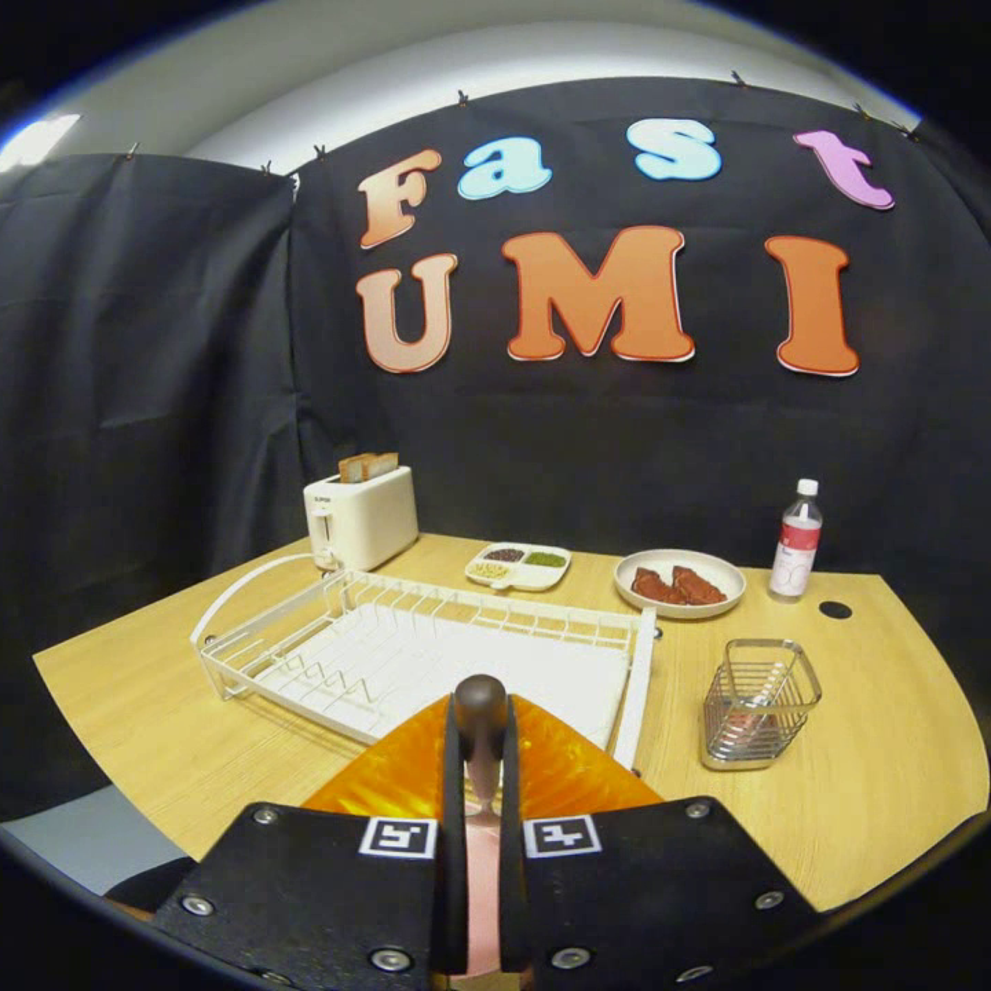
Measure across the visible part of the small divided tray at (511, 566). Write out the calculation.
Real size ≈ 15.0 cm
Edges: (467, 564), (566, 568)
Size in the image = √((566 − 467)² + (568 − 564)²) = 99 px
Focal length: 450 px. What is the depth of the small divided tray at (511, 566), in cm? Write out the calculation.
Depth = focal length × real size ÷ size in the image = 450 × 15.0 ÷ 99 = 68.2 cm
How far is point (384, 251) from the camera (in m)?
0.84
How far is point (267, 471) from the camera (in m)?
1.02
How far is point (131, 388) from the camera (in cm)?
71.6
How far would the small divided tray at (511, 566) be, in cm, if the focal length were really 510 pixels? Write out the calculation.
Depth = focal length × real size ÷ size in the image = 510 × 15.0 ÷ 99 = 77.3 cm
